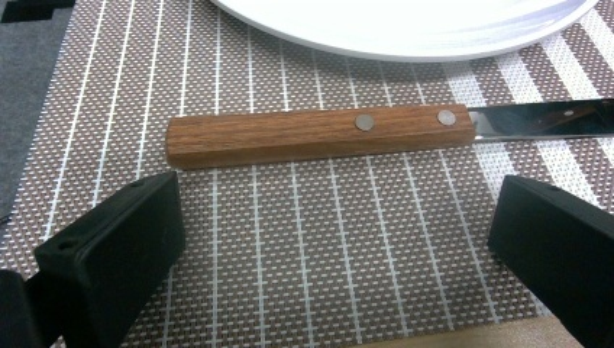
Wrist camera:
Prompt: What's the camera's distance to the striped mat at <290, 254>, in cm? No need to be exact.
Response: 9 cm

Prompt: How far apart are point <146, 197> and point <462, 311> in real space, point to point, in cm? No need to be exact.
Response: 9 cm

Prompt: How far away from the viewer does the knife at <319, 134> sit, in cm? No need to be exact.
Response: 10 cm

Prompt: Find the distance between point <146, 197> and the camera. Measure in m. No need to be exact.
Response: 0.07 m

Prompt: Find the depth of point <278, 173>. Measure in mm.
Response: 105 mm

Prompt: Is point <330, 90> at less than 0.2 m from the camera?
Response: yes

